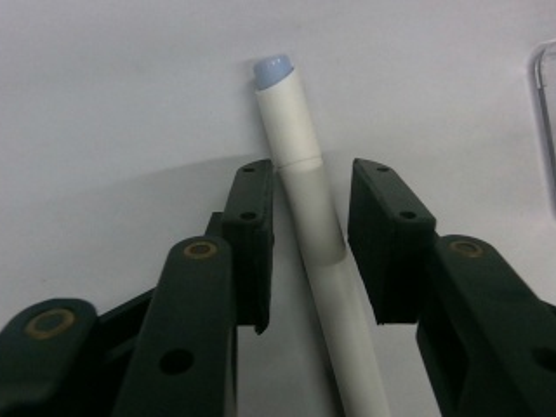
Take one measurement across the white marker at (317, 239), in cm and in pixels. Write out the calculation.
Actual size ≈ 1.1 cm
Endpoints: (299, 245), (341, 233)
Size in the image = √((341 − 299)² + (245 − 233)²) = 44 px
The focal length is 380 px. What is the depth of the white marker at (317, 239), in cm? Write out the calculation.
Depth = focal length × actual size ÷ size in the image = 380 × 1.1 ÷ 44 = 9.5 cm
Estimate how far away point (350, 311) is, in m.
0.101
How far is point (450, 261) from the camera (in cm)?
6.8
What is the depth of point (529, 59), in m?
0.125
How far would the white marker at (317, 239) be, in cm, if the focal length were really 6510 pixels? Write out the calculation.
Depth = focal length × actual size ÷ size in the image = 6510 × 1.1 ÷ 44 = 162.8 cm
